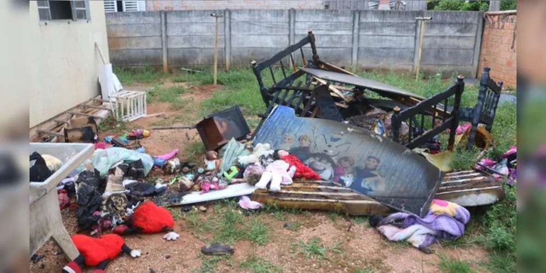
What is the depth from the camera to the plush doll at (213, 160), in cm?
479.7
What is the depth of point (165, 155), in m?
5.189
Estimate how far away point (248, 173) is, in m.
4.180
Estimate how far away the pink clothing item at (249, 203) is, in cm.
392.4
